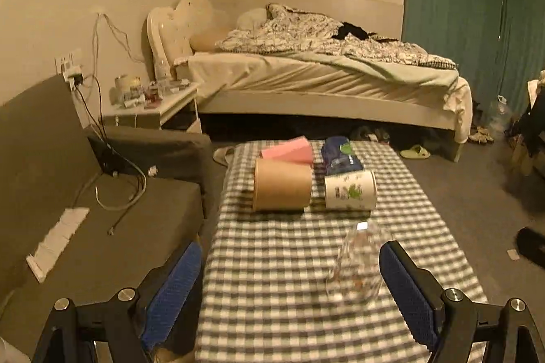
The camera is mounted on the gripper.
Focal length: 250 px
Question: The brown paper cup located at 283,185 less wide than 10 centimetres?
(A) Yes
(B) No
Answer: A

Question: What's nearer the camera in this picture, the brown paper cup located at 283,185 or the checked cloth located at 283,356?
(A) the checked cloth
(B) the brown paper cup
Answer: A

Question: Tell me how far into the scene the pink box located at 297,150 sits, measured from the camera.
(A) 48 centimetres
(B) 79 centimetres
(C) 129 centimetres
Answer: A

